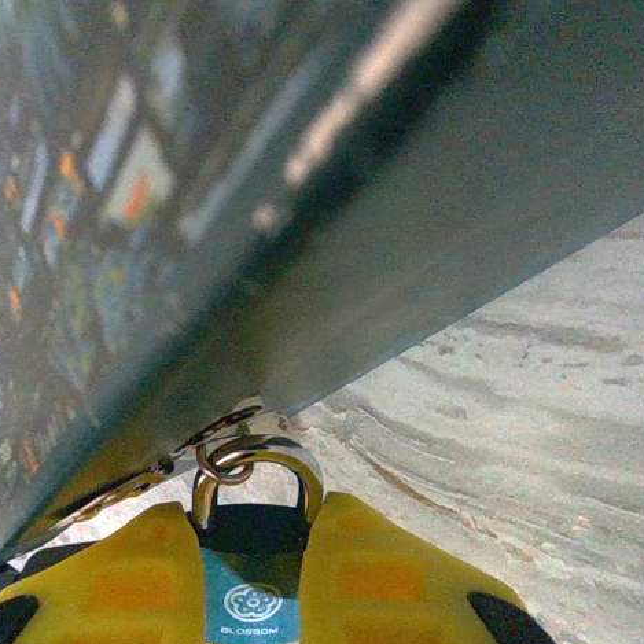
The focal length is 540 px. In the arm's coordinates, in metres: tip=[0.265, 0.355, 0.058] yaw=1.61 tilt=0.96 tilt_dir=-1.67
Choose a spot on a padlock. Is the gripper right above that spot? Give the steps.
Padlock: at (256, 595)
Spot straight below the gripper: (250, 533)
Error right in the picture ≈ 0.004 m
Error up in the picture ≈ -0.009 m
Picture right, in the arm's axes = (cos(yaw), sin(yaw)) = (cos(1.61), sin(1.61)) = (-0.039, 0.999)
Picture up, in the arm's axes = (-sin(yaw), cos(yaw)) = (-0.999, -0.039)
Move = error right · picture right + error up · picture up = 0.004 · (-0.039, 0.999) + (-0.009) · (-0.999, -0.039) = (0.009, 0.004) m
Goal = tip + move = (0.265, 0.355) + (0.009, 0.004) = (0.274, 0.359) m
Length of the move = √(0.009² + 0.004²) = 0.010 m
Lined up (within 0.02 m)? 0.010 < 0.02, so yes
